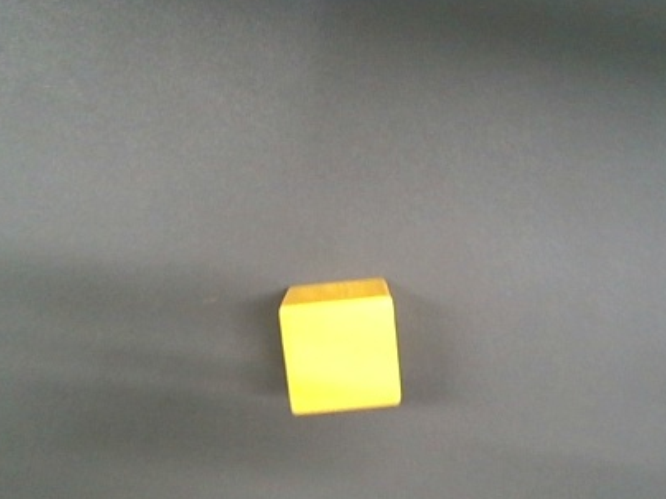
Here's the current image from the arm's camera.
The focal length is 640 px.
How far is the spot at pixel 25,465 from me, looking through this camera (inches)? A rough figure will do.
13
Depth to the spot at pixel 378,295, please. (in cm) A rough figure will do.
28
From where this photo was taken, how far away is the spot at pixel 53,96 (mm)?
314
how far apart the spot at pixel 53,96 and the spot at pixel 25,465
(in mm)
193
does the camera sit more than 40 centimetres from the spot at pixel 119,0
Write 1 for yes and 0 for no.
0
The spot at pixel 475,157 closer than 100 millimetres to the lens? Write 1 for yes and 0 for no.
0
